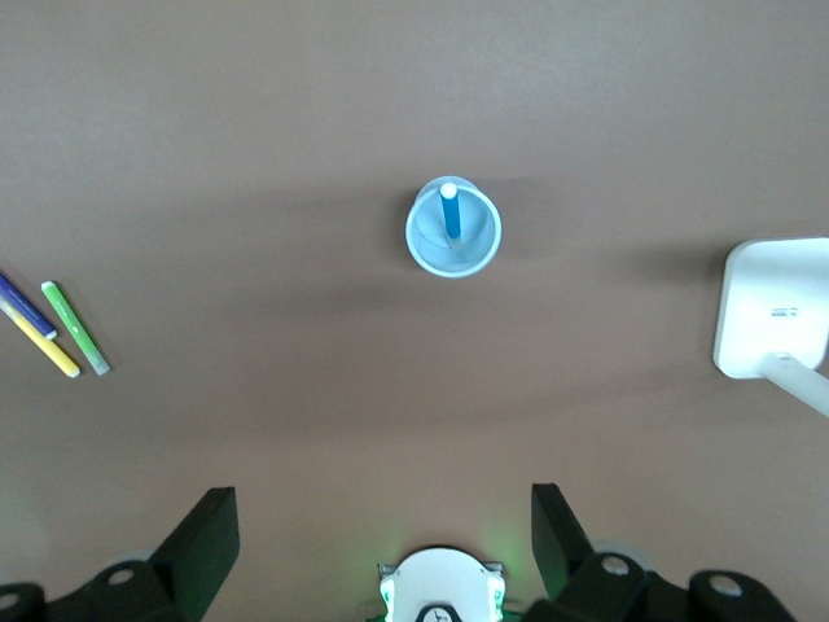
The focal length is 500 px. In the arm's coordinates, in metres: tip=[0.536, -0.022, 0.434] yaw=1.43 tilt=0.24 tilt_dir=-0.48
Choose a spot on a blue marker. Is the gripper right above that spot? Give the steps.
Blue marker: at (452, 214)
Where the gripper would land: (434, 237)
Gap right in the image ≈ 0.020 m
Gap up in the image ≈ 0.036 m
Image right, in the arm's axes = (cos(yaw), sin(yaw)) = (cos(1.43), sin(1.43)) = (0.140, 0.990)
Image up, in the arm's axes = (-sin(yaw), cos(yaw)) = (-0.990, 0.140)
Move = gap right × image right + gap up × image up = 0.020 × (0.140, 0.990) + 0.036 × (-0.990, 0.140) = (-0.033, 0.025) m
Target = tip + move = (0.536, -0.022) + (-0.033, 0.025) = (0.503, 0.003) m
Length of the move = √((-0.033)² + 0.025²) = 0.041 m
Lined up (within 0.02 m)? 0.041 ≥ 0.02, so no
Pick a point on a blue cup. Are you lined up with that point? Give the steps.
Blue cup: at (473, 253)
Where the gripper would land: (434, 237)
Gap right in the image ≈ 0.043 m
Gap up in the image ≈ -0.008 m
Image right, in the arm's axes = (cos(yaw), sin(yaw)) = (cos(1.43), sin(1.43)) = (0.140, 0.990)
Image up, in the arm's axes = (-sin(yaw), cos(yaw)) = (-0.990, 0.140)
Move = gap right × image right + gap up × image up = 0.043 × (0.140, 0.990) + (-0.008) × (-0.990, 0.140) = (0.014, 0.041) m
Target = tip + move = (0.536, -0.022) + (0.014, 0.041) = (0.550, 0.019) m
Length of the move = √(0.014² + 0.041²) = 0.043 m
Lined up (within 0.02 m)? 0.043 ≥ 0.02, so no
